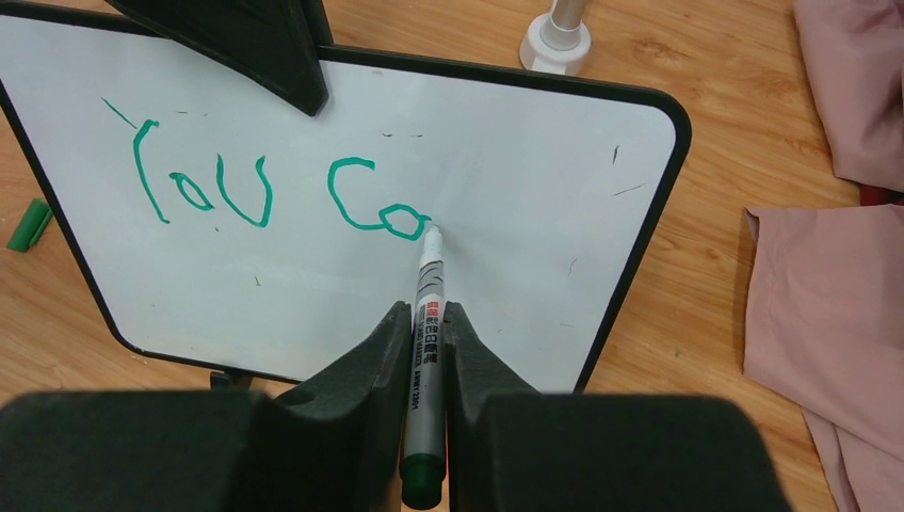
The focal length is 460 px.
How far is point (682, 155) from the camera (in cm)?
18.0
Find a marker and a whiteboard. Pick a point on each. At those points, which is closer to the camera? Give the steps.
Marker: at (424, 421), depth ≈ 10.4 cm
Whiteboard: at (243, 208), depth ≈ 21.9 cm
Compare the depths: 10.4 < 21.9
Answer: marker
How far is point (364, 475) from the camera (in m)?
0.064
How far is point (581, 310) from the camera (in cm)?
23.2
